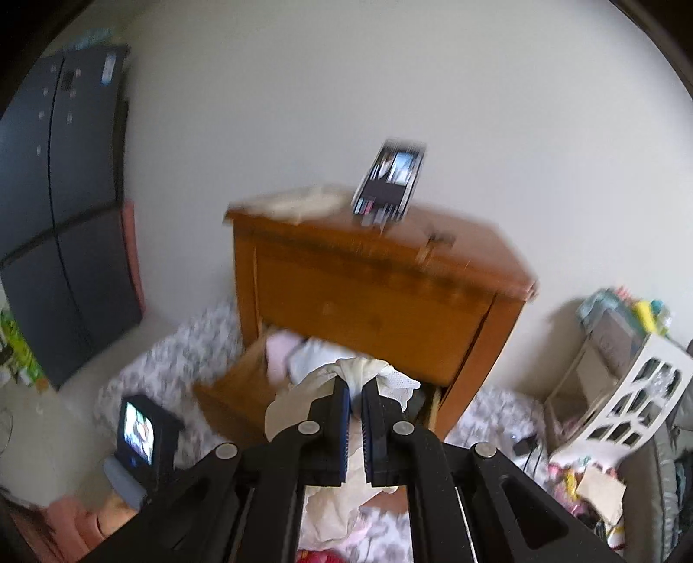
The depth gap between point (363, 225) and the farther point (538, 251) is 23.1 cm.
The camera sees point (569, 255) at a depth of 55.1 cm.
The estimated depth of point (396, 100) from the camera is 54.3 cm.
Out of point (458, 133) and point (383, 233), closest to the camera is point (383, 233).
